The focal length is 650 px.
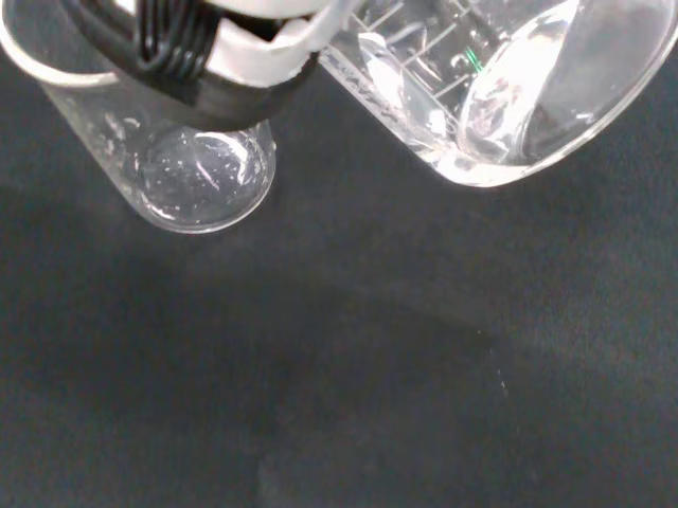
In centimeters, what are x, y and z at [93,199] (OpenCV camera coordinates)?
(-10.1, -2.3, 26.4)

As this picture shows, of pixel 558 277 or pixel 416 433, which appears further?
pixel 558 277

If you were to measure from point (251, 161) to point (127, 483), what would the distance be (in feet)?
0.406

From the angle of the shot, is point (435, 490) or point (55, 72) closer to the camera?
point (55, 72)

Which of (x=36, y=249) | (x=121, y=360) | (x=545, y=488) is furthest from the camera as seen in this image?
(x=36, y=249)

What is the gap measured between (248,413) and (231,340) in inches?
1.09

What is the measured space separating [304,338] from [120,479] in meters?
0.077

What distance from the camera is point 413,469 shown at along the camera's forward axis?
0.217 metres

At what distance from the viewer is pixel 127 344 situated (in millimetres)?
238

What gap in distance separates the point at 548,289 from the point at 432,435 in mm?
70

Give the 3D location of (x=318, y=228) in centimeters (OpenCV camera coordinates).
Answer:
(-0.9, -1.1, 25.6)

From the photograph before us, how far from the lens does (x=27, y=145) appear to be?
0.906 ft

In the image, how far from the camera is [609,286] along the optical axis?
243mm

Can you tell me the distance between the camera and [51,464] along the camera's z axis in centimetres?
22.1

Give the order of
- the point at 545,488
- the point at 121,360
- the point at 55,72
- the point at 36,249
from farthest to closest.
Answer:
the point at 36,249 → the point at 121,360 → the point at 545,488 → the point at 55,72

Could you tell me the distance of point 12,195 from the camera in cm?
26.6

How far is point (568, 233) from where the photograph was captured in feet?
0.827

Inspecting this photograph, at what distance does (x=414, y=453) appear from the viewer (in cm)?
21.9

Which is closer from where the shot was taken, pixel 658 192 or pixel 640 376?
pixel 640 376

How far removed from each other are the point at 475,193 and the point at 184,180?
0.114 m

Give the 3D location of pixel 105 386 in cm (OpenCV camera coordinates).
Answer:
(-8.4, 4.7, 23.1)

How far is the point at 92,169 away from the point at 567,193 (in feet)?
0.635

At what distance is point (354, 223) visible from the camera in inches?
10.09
